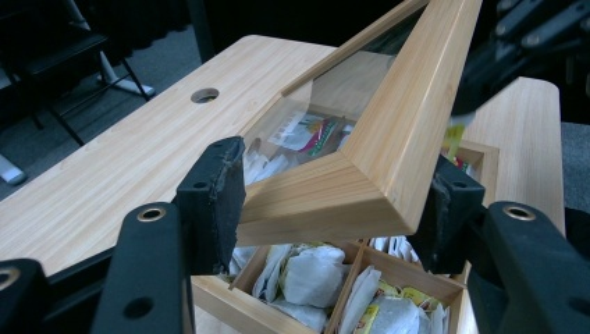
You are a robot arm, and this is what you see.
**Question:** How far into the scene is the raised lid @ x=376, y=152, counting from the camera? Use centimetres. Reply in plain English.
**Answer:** The range from the camera to the raised lid @ x=376, y=152 is 8.3 centimeters.

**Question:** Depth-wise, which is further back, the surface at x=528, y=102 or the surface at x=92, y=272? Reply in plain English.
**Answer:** Of the surface at x=528, y=102 and the surface at x=92, y=272, the one with the larger depth is the surface at x=528, y=102.

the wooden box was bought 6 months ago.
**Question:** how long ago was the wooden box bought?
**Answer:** the wooden box was bought 6 months ago.

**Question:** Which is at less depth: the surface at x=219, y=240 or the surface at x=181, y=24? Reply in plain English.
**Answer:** Weighing the surface at x=219, y=240 against the surface at x=181, y=24 for camera distance, the nearer is the surface at x=219, y=240.

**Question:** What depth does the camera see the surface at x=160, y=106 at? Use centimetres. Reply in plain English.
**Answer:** The camera's distance to the surface at x=160, y=106 comes out to 51.3 centimeters.

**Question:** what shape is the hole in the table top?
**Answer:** round

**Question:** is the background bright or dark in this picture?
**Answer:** the background is mostly dark.

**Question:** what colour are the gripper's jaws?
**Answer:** the gripper's jaws are black.

